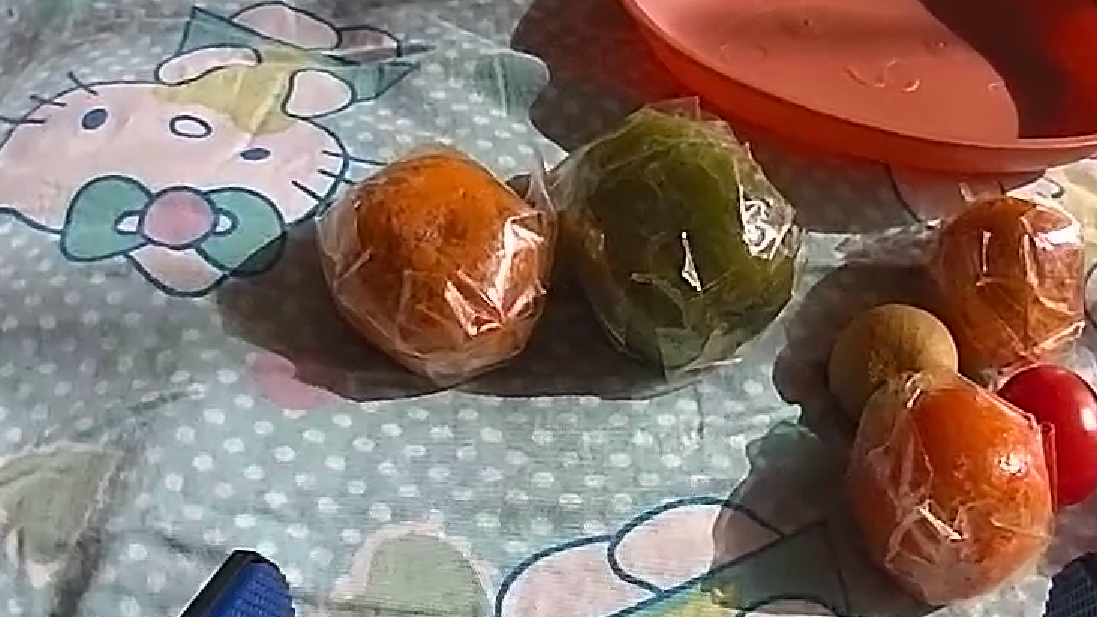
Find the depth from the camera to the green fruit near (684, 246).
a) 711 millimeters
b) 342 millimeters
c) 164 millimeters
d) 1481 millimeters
c
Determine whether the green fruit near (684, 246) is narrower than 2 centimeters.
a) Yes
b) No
b
